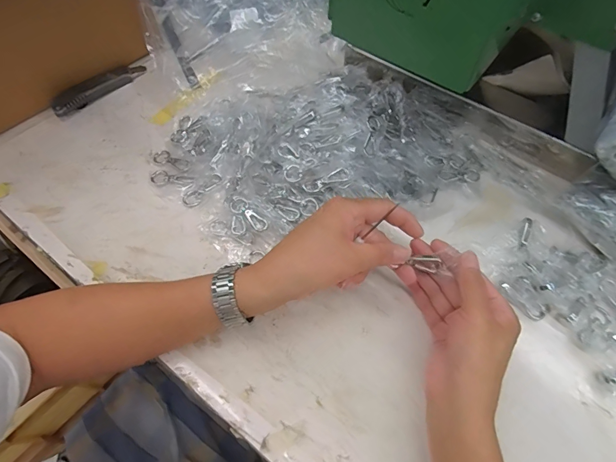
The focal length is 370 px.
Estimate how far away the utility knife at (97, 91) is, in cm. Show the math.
Edge pixels: (53, 111), (144, 66)
Actual size across the line of sight ≈ 15.4 cm
Size in pixels = sqrt((144 - 53)^2 + (111 - 66)^2) = 102 px
Depth = focal length * actual size / size in pixels = 370 * 15.4 / 102 = 55.9 cm
